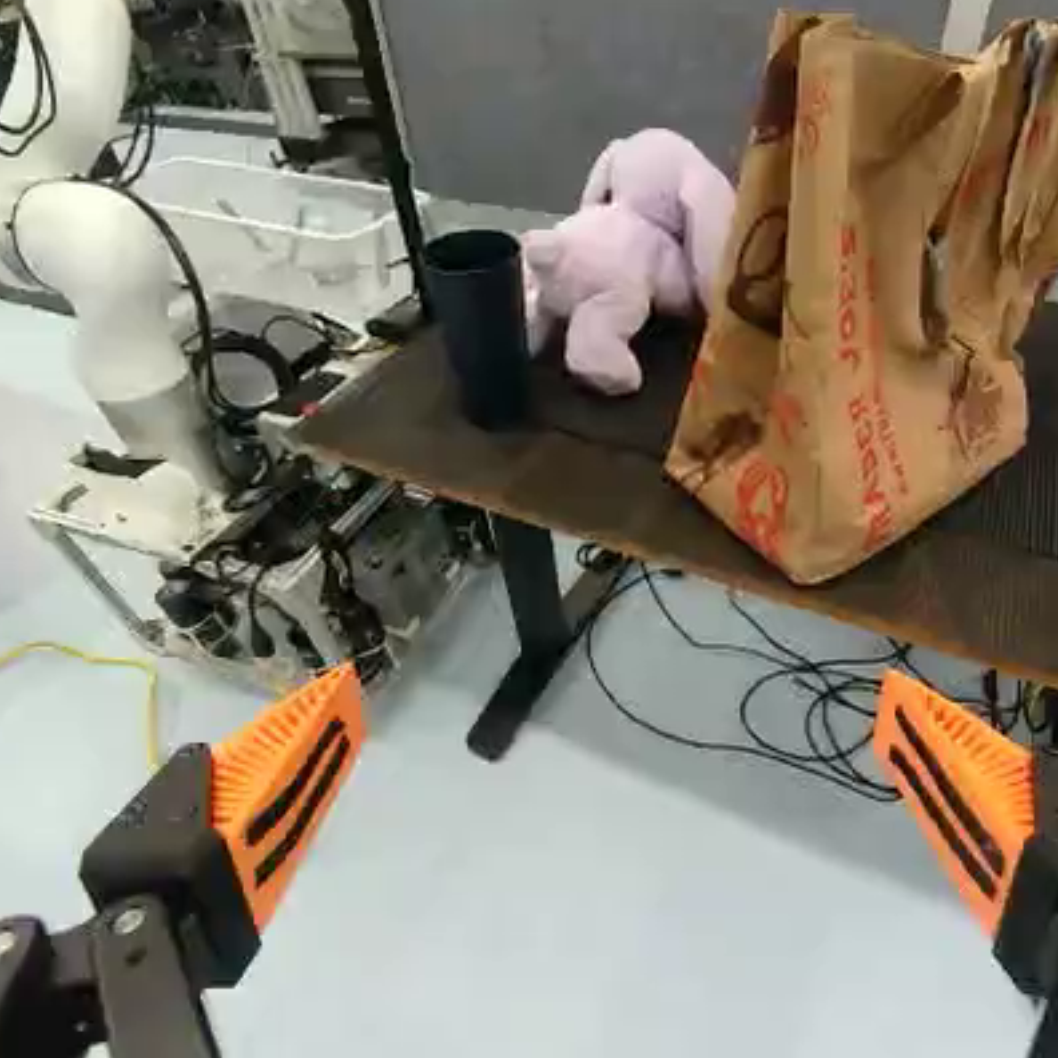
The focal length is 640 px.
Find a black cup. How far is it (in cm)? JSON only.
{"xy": [479, 276], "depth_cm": 52.9}
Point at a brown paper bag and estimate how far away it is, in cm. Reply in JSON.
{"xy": [920, 188], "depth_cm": 36.4}
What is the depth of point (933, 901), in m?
0.876
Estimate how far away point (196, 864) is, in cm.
11.1
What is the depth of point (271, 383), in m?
1.003
